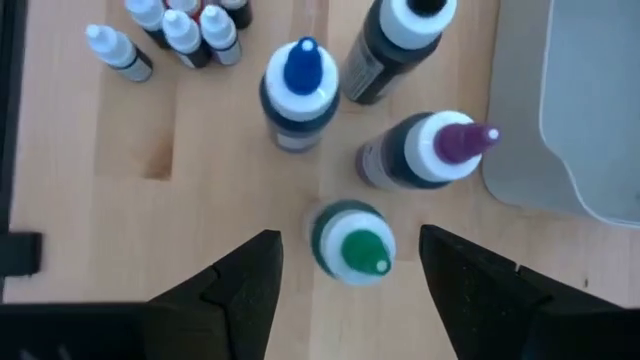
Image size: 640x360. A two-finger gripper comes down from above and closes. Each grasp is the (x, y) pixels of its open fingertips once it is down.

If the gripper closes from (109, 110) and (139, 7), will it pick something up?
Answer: No

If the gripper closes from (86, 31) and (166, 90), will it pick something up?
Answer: Yes

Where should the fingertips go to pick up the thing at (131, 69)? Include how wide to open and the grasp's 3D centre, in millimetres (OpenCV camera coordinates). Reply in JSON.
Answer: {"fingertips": [[91, 56], [165, 59]], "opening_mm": 40, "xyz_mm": [-110, -71, 185]}

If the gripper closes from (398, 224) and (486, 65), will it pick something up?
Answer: Yes

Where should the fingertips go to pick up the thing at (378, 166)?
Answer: [[378, 134], [505, 165]]

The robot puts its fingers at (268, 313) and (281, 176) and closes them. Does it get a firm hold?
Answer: No

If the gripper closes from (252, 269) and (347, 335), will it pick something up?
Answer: No

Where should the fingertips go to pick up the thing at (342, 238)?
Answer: [[309, 200], [386, 283]]

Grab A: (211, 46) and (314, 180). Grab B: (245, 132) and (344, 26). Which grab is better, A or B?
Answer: B

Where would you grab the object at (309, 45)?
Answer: [[243, 21], [352, 147]]

